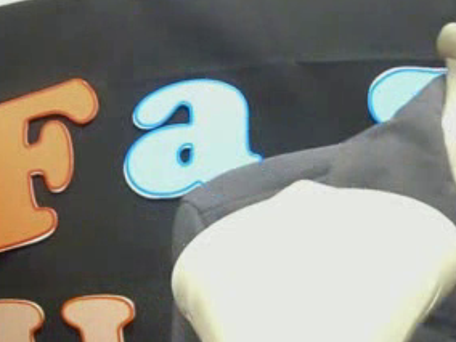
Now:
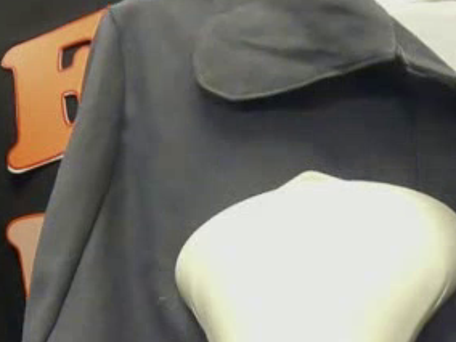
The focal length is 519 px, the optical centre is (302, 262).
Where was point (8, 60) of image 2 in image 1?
out of view
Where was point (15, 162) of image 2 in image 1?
out of view
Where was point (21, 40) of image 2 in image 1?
out of view
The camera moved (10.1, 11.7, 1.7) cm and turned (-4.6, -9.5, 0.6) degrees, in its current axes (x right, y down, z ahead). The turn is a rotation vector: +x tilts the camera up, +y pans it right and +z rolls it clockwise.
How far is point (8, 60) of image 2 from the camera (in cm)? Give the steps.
Same point in image 1: out of view, so can't triangulate
Depth by eye ~ 88.3 cm
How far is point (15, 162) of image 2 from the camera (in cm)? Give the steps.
Same point in image 1: out of view, so can't triangulate
Depth by eye ~ 91.2 cm
